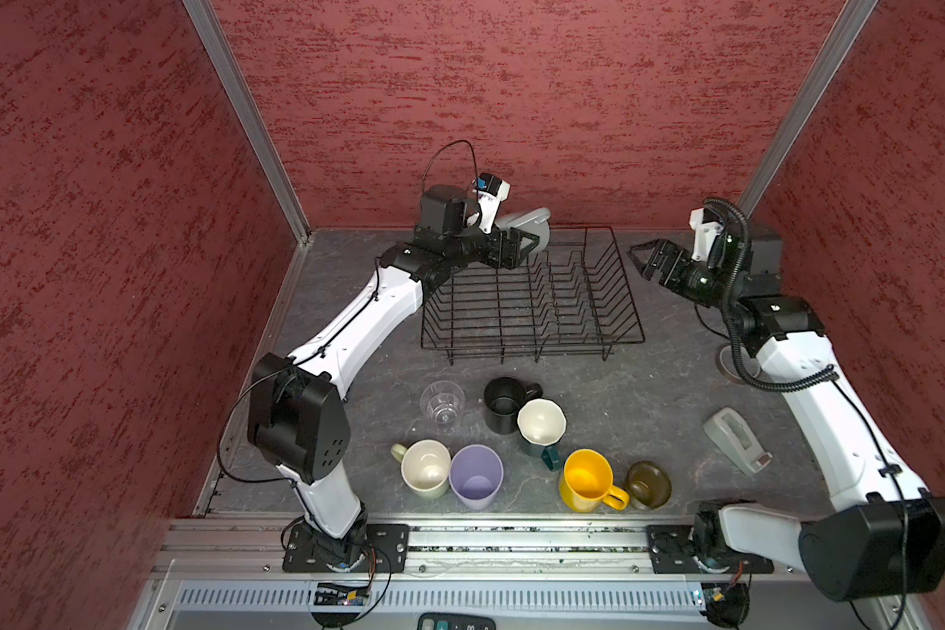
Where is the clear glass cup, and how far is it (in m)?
(442, 404), 0.915 m
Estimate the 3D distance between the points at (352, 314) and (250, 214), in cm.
64.7
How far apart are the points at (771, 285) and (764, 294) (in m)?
0.013
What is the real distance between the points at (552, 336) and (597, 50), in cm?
58.3
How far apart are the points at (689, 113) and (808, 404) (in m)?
0.724
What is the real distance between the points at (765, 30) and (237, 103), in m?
1.083
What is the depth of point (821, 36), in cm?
88.2
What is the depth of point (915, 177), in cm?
73.0
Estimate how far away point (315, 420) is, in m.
0.448
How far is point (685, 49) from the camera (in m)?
0.892
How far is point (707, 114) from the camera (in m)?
1.001
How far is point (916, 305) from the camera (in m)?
0.724
